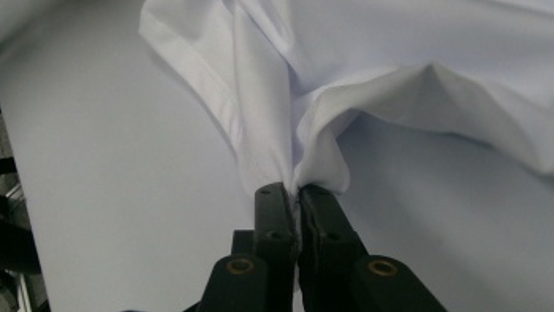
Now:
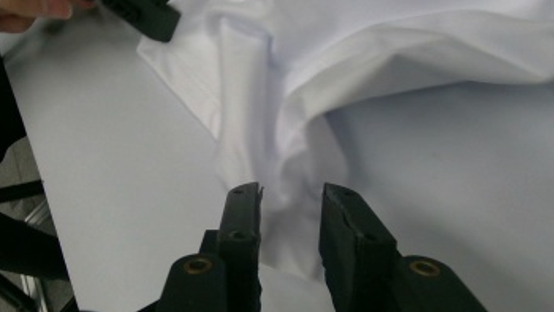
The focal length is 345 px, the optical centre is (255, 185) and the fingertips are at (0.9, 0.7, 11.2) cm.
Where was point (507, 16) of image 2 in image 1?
[525, 99]
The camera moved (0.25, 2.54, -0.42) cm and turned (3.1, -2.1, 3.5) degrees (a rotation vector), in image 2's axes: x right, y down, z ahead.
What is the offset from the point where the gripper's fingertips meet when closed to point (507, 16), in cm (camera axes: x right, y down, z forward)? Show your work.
Match in image 1: (525, 99)
Lens distortion: small
Corrected for the turn = (525, 99) rotated by (-3.1, 2.1, -3.5) degrees = (537, 99)
Shift in y = 99 - 16 = 83 px
Pixels from centre = 99 - 185 = -86 px
Depth = (focal length * move down - pixels from centre * move ahead) / shift = (345 * 2.54 - (-86) * (-0.42)) / 83 = (876.3 - 36.12) / 83 = 840.18 / 83 = 10.1 cm
Right of the camera = (x - centre x) * depth / focal length = (507 - 255) * 10.1 / 345 = 7.4 cm
Down from the camera = (y - centre y) * depth / focal length = (16 - 185) * 10.1 / 345 = -4.9 cm
Offset = (right, down, depth) - fingertips = (7.4, -4.9, 10.1) - (0.9, 0.7, 11.2) = (6.5, -5.6, -1.1) cm
Between the fingers? no
